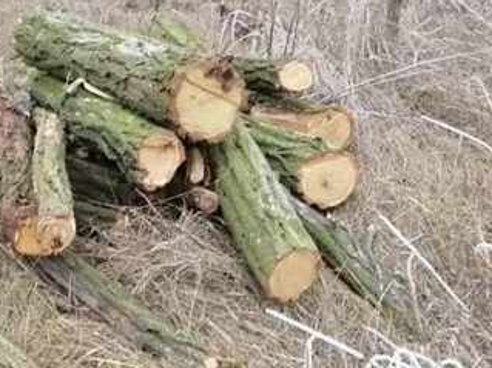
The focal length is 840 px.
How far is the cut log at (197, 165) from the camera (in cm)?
272.3
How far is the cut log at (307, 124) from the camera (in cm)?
307.0
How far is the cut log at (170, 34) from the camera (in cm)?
357.6
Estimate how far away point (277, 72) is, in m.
2.941
